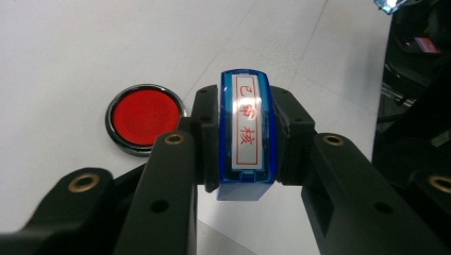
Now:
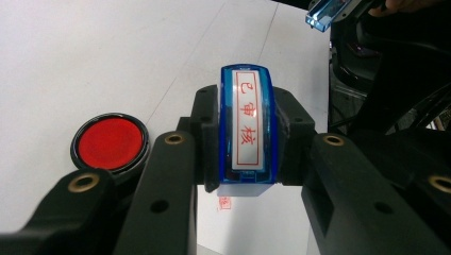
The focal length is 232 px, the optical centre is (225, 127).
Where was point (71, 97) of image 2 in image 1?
[108, 60]
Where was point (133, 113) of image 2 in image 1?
[171, 86]
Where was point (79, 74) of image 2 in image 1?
[117, 37]
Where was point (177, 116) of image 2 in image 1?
hidden
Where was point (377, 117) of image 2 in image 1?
[424, 125]
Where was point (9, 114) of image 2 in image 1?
[45, 71]
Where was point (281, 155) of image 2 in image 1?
on the gripper
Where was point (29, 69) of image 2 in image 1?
[67, 25]
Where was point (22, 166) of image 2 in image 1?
[56, 128]
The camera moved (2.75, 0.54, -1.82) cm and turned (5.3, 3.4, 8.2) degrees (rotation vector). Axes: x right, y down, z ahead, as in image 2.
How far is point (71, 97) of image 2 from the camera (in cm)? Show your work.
Match in image 1: (108, 60)
Lens distortion: small
Corrected for the turn = (108, 60) rotated by (-5.3, -3.4, -8.2) degrees = (86, 99)
Disparity in x = 86 − 71 = 15 px
Pixels from centre = 86 − 225 = -139 px
Depth = (focal length × move right − pixels from centre × move ahead) / disparity = (232 × 2.75 − (-139) × (-1.82)) / 15 = (638 − 252.98) / 15 = 385.02 / 15 = 25.7 cm
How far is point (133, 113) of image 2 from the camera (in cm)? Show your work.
Match in image 1: (171, 86)
Lens distortion: small
Corrected for the turn = (171, 86) rotated by (-5.3, -3.4, -8.2) degrees = (153, 116)
Disparity in x = 153 − 133 = 20 px
Pixels from centre = 153 − 225 = -72 px
Depth = (focal length × move right − pixels from centre × move ahead) / disparity = (232 × 2.75 − (-72) × (-1.82)) / 20 = (638 − 131.04) / 20 = 506.96 / 20 = 25.3 cm
